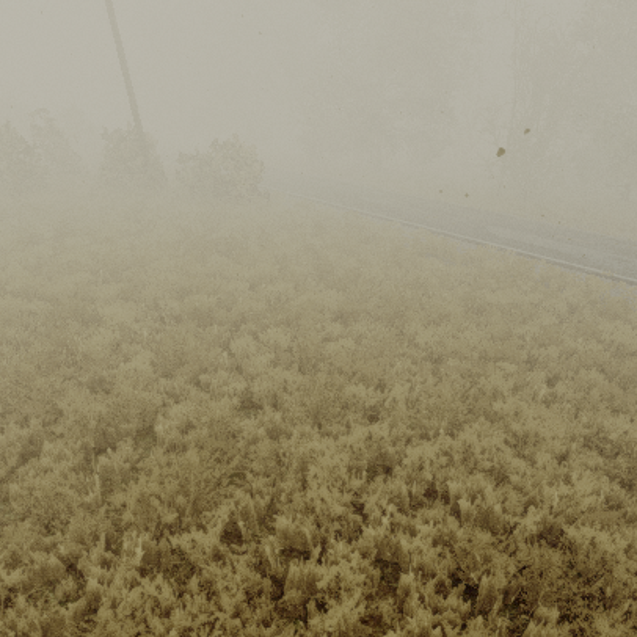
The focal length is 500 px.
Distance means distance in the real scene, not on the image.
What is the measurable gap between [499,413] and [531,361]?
3079 millimetres

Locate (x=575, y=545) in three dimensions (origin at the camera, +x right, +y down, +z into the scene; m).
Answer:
(2.67, 2.36, 4.83)

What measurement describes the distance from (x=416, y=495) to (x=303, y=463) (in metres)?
1.35

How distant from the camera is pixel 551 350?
845 cm

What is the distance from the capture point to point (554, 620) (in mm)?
3789

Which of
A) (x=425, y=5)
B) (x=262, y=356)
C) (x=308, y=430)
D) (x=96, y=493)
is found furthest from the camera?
(x=425, y=5)

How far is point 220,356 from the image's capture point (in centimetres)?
841

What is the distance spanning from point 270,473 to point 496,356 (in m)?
4.56

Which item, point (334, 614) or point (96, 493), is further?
point (96, 493)

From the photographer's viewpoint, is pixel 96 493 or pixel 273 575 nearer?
pixel 273 575

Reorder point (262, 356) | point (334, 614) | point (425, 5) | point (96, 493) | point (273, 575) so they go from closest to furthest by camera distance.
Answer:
point (334, 614) → point (273, 575) → point (96, 493) → point (262, 356) → point (425, 5)

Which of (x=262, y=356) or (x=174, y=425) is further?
(x=262, y=356)

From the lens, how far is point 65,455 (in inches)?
228

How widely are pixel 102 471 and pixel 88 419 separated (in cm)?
63

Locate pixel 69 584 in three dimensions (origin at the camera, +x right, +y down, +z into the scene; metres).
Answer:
(-2.10, 2.28, 4.32)

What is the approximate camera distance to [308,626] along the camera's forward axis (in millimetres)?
3879

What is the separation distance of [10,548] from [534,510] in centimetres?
492

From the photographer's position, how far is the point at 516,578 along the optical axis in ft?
14.4
